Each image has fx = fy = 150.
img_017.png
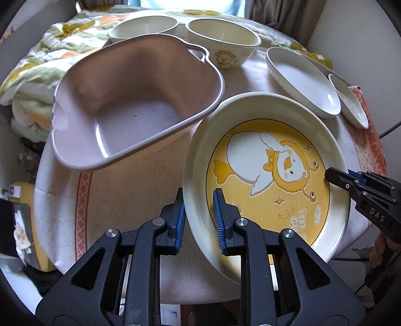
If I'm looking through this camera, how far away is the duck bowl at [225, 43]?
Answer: around 15.3 centimeters
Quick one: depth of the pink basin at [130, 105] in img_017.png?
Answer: around 16.6 centimeters
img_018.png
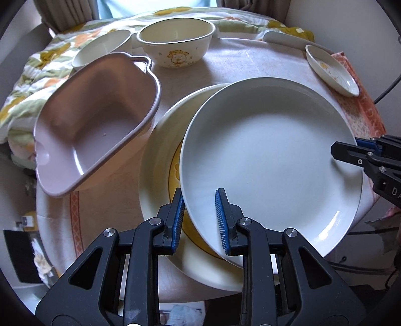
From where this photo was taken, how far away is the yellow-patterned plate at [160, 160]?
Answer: around 12.6 centimeters
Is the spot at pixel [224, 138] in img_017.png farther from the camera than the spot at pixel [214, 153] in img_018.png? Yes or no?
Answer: yes
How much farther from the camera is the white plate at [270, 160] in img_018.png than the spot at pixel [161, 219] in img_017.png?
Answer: 5.0 centimeters
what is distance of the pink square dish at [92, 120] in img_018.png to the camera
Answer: around 17.2 centimeters
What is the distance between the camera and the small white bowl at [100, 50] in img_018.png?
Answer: around 19.7 centimeters
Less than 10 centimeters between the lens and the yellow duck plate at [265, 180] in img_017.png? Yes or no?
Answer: no
